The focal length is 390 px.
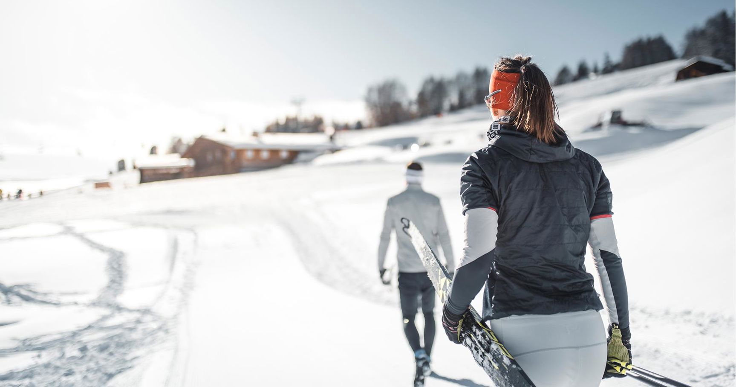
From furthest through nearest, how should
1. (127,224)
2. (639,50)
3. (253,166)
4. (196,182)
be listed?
1. (639,50)
2. (253,166)
3. (196,182)
4. (127,224)

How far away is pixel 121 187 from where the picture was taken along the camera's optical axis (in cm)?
1630

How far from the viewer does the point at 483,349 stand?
5.43ft

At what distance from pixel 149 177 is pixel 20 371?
91.9 feet

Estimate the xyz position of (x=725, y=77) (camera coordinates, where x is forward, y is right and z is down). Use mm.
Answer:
(35094, 32183, -10472)

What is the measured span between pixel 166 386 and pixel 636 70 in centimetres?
8184

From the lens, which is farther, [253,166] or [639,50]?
[639,50]

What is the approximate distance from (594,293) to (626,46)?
9144cm

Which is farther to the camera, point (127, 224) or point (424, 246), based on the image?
point (127, 224)

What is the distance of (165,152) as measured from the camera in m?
53.4

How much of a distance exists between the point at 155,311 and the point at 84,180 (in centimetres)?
216

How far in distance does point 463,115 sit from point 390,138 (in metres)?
22.0

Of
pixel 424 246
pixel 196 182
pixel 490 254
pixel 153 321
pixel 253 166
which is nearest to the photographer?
pixel 490 254

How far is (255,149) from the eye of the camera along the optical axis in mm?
38625

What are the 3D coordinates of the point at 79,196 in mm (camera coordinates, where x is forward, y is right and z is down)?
(9047, -6695, 69)

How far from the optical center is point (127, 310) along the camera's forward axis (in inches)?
219

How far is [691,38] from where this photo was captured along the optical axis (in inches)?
957

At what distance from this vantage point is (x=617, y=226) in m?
6.76

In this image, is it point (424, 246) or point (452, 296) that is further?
point (424, 246)

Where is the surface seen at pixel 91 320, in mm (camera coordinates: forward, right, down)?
(5082, -3605, 1655)

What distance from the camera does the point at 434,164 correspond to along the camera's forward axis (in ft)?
86.1

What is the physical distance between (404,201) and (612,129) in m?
30.2

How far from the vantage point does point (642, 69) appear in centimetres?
6388
